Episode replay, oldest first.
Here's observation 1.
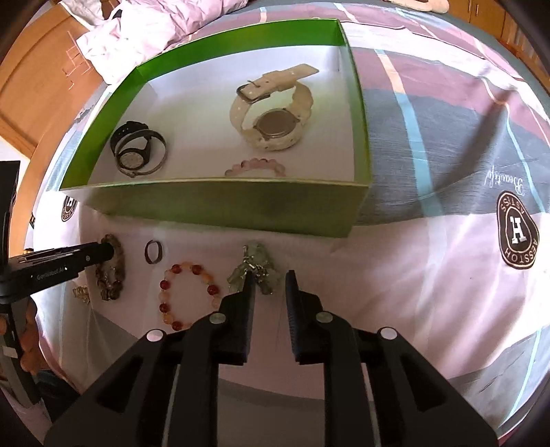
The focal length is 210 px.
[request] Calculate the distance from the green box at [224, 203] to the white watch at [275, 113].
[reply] 10.5 centimetres.
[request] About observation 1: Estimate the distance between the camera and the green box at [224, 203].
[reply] 11.2 centimetres.
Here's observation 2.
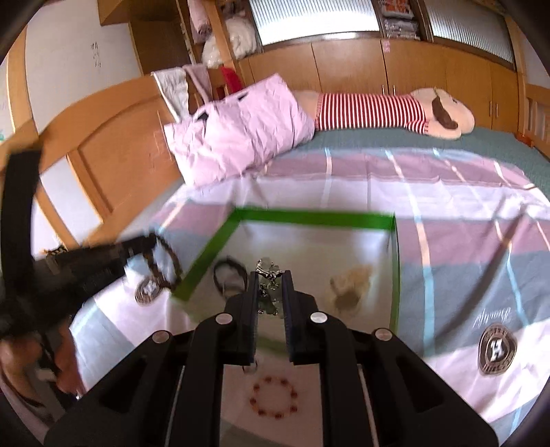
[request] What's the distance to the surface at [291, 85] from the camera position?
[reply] 104.4 centimetres.
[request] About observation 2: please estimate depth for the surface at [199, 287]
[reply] 31.3 centimetres.
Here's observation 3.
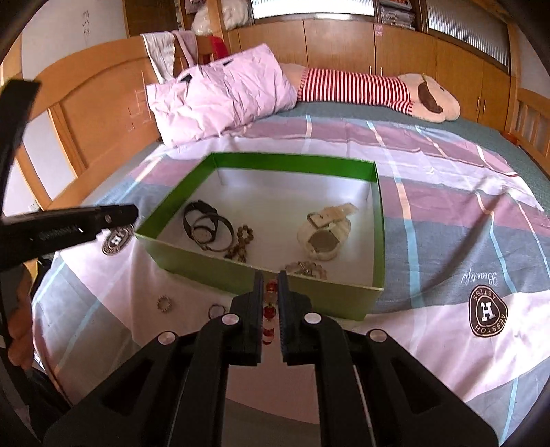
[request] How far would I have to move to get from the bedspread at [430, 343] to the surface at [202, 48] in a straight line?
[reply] 129.5 centimetres.
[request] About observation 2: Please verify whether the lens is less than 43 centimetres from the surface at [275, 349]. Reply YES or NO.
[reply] YES.
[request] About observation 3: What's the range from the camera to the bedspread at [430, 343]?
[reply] 15.2 centimetres.
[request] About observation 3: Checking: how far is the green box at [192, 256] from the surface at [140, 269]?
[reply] 14.5 centimetres.
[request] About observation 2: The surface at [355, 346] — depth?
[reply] 6.5 centimetres.
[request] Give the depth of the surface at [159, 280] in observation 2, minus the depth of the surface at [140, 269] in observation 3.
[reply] -5.3 centimetres.
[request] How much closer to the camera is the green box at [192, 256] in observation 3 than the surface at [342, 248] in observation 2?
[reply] 14.7 centimetres.
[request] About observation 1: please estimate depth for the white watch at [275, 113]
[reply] 16.7 centimetres.
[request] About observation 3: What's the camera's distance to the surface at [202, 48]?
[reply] 75.6 centimetres.
